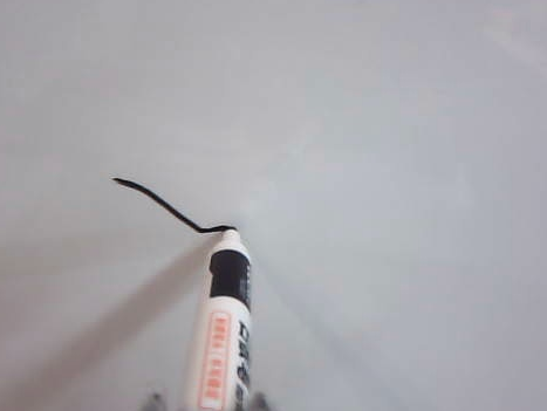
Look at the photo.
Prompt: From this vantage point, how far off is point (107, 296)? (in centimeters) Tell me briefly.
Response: The z-distance from the camera to point (107, 296) is 19.4 centimeters.

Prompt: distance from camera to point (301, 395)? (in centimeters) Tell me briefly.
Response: Point (301, 395) sits 20.4 centimeters from the camera.

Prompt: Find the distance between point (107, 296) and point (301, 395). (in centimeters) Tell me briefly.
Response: The segment joining point (107, 296) and point (301, 395) has a length of 8.2 centimeters.

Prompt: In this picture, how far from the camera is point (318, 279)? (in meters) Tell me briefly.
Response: Point (318, 279) lies at roughly 0.189 meters from the camera.

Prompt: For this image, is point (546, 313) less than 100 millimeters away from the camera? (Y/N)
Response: N.

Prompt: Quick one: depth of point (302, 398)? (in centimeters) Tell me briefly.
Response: The depth of point (302, 398) is 20.4 centimeters.

